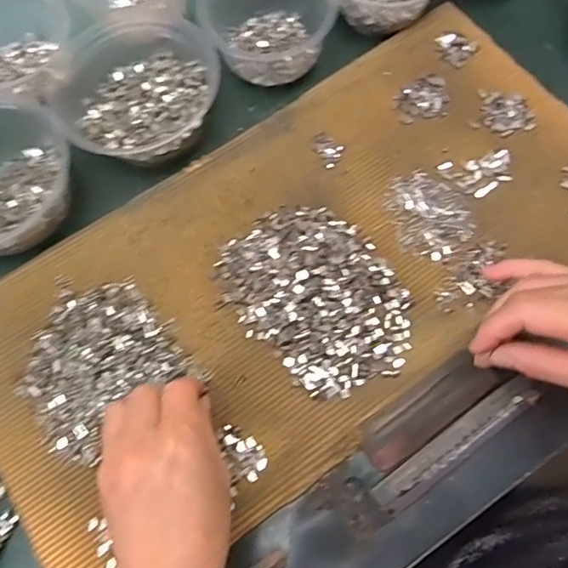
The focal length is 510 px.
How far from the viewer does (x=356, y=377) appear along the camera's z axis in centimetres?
36.2

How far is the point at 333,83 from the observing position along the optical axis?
454mm

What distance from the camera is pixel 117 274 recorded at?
40.6 centimetres

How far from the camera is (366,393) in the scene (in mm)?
359

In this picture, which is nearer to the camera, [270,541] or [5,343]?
[270,541]

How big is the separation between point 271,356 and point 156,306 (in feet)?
0.322

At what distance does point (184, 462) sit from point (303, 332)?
0.129 metres

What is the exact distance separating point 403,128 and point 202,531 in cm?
34.0

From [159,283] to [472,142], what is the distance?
282 mm

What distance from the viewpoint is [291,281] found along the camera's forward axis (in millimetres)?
377

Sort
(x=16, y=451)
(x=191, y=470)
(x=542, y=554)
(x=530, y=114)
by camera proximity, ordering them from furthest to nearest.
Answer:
(x=530, y=114), (x=16, y=451), (x=542, y=554), (x=191, y=470)

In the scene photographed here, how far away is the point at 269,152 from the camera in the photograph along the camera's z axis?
1.425 ft

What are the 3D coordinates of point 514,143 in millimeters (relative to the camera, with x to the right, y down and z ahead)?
(193, -117, 415)

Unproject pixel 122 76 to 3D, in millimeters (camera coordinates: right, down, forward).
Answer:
(-142, -183, 450)

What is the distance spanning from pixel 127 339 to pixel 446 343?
234 millimetres

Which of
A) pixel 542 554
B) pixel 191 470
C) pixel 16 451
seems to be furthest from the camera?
pixel 16 451

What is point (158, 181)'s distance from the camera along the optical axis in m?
0.441

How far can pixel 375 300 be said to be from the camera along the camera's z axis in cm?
38.1

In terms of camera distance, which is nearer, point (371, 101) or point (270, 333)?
point (270, 333)

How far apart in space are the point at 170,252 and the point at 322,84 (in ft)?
0.672

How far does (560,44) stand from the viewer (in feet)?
1.592

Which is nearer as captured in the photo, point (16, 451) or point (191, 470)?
point (191, 470)

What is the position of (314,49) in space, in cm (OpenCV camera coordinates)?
(2.7, -21.2, 45.6)
